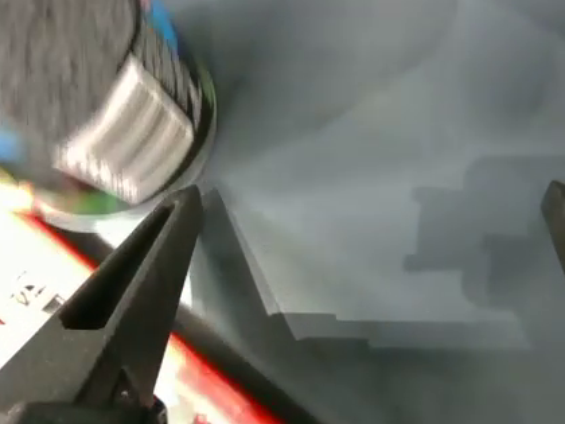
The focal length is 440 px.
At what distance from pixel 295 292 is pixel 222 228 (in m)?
0.029

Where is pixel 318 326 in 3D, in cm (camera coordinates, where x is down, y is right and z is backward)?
(3.2, 1.0, -12.2)

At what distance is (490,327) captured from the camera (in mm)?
113

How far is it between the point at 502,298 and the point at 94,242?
11.8cm

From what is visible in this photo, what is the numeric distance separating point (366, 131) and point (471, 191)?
0.114 ft

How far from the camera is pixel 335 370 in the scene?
118 millimetres

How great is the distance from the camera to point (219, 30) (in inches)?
5.73

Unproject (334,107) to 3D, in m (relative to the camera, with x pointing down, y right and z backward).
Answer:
(-0.031, 0.016, -0.133)

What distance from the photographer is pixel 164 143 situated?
0.115 m

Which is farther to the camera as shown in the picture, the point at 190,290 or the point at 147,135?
the point at 190,290

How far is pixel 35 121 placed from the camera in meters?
0.083

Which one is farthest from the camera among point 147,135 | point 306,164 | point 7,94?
point 306,164

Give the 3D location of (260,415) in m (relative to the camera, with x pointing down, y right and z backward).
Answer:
(0.053, -0.005, -0.116)

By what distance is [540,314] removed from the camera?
111 mm

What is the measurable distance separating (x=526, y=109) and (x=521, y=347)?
0.068 metres

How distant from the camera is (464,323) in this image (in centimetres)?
11.4

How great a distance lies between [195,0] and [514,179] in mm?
114

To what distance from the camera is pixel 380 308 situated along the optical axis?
119 millimetres

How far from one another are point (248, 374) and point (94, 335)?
0.055m

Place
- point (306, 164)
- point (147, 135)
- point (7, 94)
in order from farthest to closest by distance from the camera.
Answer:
point (306, 164) > point (147, 135) > point (7, 94)

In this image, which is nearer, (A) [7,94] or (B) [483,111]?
(A) [7,94]

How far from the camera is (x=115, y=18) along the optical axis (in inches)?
3.40

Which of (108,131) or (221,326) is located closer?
(108,131)
